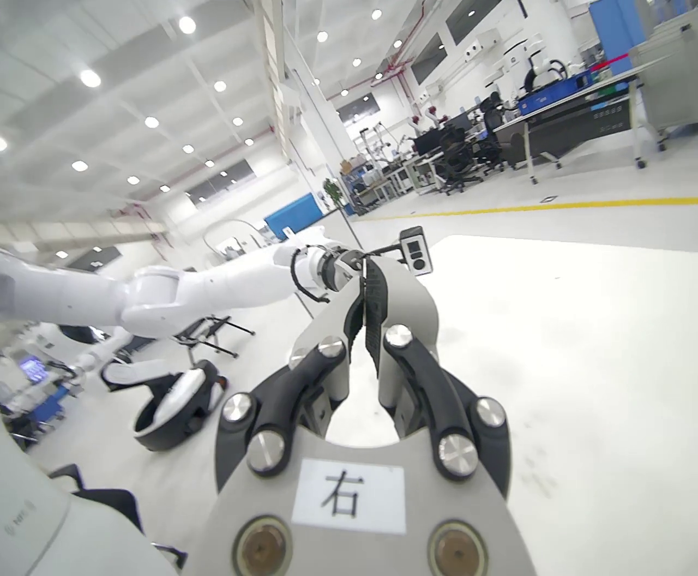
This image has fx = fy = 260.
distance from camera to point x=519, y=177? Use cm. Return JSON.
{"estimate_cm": 347.4}
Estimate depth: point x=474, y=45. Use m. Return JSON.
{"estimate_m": 5.017}
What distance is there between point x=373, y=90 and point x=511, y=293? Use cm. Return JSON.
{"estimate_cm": 784.1}
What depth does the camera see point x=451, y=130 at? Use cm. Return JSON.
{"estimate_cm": 459.0}
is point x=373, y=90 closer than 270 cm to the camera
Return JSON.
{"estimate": false}
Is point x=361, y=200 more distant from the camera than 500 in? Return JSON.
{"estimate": false}
